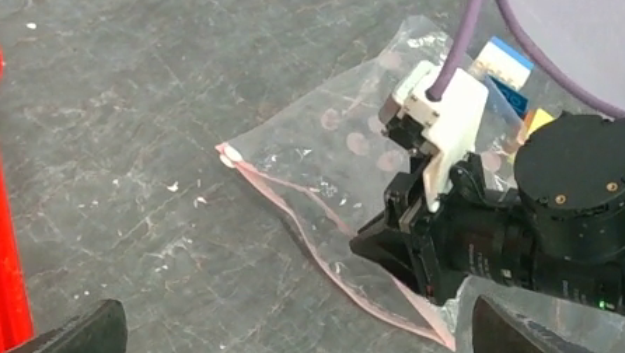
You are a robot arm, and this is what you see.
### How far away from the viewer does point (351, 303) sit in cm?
About 49.9 cm.

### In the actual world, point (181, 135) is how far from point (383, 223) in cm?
About 21.1 cm.

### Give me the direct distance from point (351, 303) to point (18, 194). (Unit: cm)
About 27.2 cm.

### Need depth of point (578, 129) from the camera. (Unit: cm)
About 29.8 cm.

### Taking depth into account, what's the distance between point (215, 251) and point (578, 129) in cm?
About 28.7 cm.

